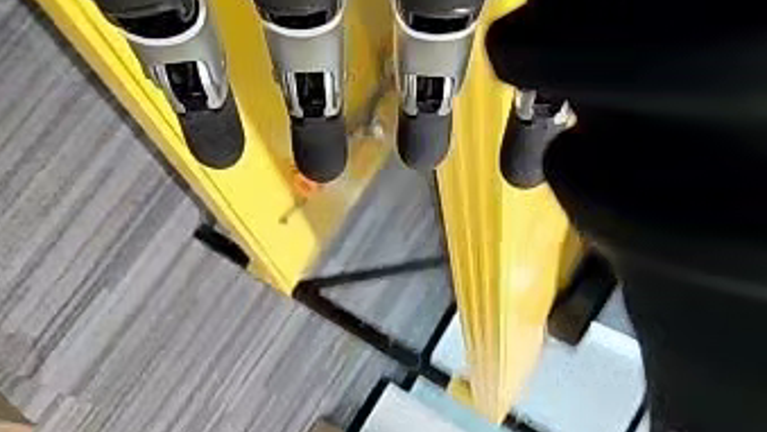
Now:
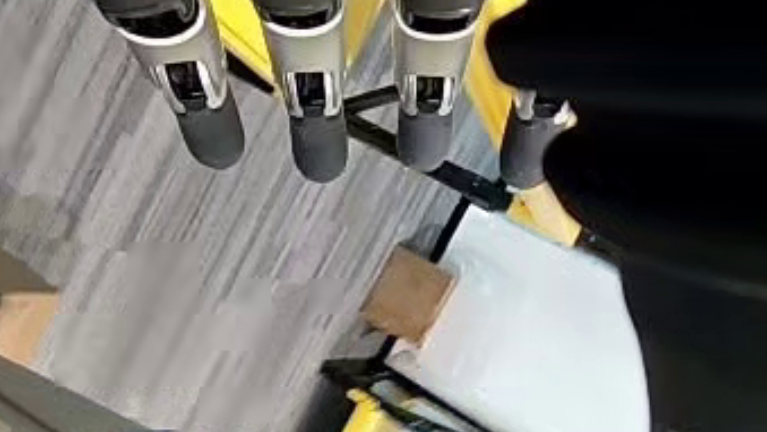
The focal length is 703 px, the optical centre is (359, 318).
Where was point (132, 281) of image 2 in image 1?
[77, 426]
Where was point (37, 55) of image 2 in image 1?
[54, 218]
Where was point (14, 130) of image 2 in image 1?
[16, 274]
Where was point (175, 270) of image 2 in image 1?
[118, 420]
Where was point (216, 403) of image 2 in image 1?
out of view
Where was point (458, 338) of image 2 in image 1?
out of view
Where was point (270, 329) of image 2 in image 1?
out of view
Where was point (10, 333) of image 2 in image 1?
out of view
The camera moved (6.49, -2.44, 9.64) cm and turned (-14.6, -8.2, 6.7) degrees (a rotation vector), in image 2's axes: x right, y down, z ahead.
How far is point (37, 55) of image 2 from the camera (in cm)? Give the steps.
In image 1: (54, 218)
Lens distortion: small
Without the rotation = (54, 218) rotated by (14.6, 8.2, -6.7) degrees = (132, 67)
Shift in x = 132 - 37 = 95 px
Pixels from centre = 132 - 359 = -227 px
Depth = (focal length * move right - pixels from centre * move ahead) / shift = (703 * 6.49 - (-227) * 9.64) / 95 = (4562.47 - (-2188.28)) / 95 = 6750.75 / 95 = 71.1 cm
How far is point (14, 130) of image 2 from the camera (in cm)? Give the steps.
In image 1: (16, 274)
Lens distortion: small
Without the rotation = (16, 274) rotated by (14.6, 8.2, -6.7) degrees = (109, 130)
Shift in x = 109 - 14 = 95 px
Pixels from centre = 109 - 359 = -250 px
Depth = (focal length * move right - pixels from centre * move ahead) / shift = (703 * 6.49 - (-250) * 9.64) / 95 = (4562.47 - (-2410)) / 95 = 6972.47 / 95 = 73.4 cm
